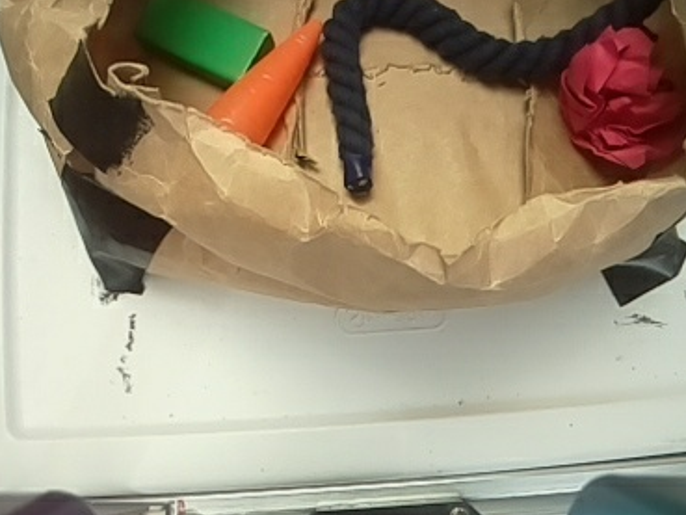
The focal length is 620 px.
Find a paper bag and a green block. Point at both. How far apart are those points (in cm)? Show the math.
Paper bag: pixel (491, 155), depth ~ 28.1 cm
Green block: pixel (190, 30), depth ~ 28.2 cm
Offset across the image ~ 15.1 cm
Depth offset = 28.2 - 28.1 = 0.1 cm
Total distance = sqrt(offset across the image**2 + depth offset**2) = sqrt(15.1**2 + 0.1**2) = 15.1 cm
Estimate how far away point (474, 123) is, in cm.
28.3
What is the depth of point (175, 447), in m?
0.279
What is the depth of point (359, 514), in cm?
27.1
